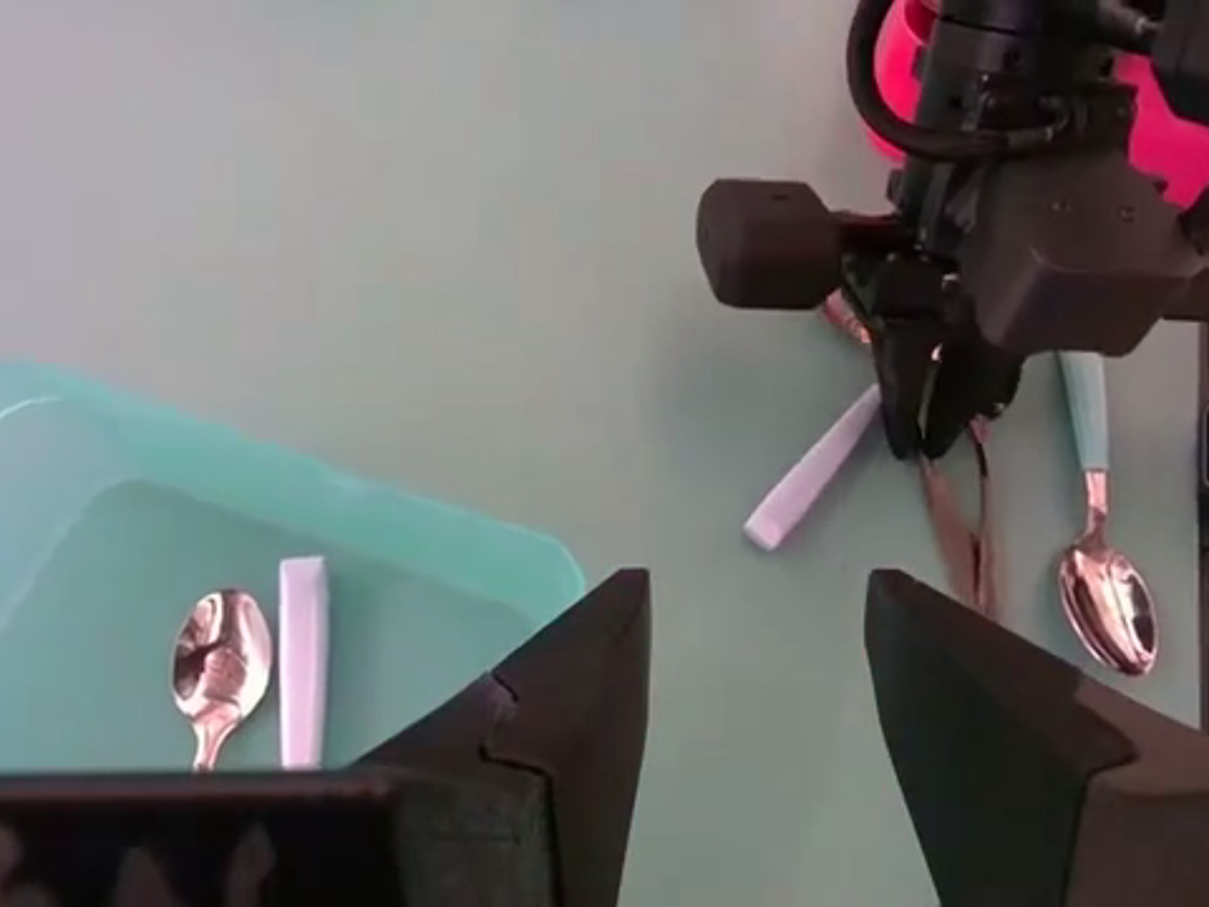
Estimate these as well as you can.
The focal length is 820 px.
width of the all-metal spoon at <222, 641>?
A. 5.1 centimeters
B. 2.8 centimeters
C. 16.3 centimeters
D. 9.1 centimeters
B
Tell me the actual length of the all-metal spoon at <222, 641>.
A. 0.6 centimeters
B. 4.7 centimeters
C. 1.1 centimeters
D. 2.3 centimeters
B
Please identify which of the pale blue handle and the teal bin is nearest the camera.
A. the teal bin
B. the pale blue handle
A
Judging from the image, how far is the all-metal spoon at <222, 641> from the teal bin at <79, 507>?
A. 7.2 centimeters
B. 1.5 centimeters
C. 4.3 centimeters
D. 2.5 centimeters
A
